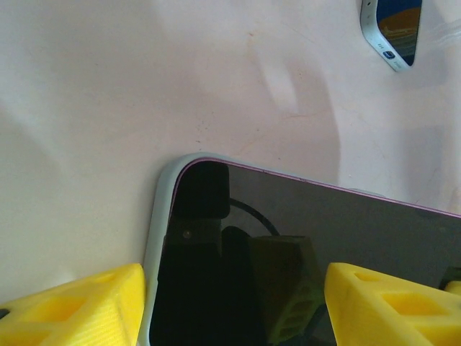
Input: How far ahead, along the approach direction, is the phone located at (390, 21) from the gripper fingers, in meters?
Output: ~0.161 meters.
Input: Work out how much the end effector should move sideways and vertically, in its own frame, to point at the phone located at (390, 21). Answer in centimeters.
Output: Right 11.2 centimeters, up 8.2 centimeters.
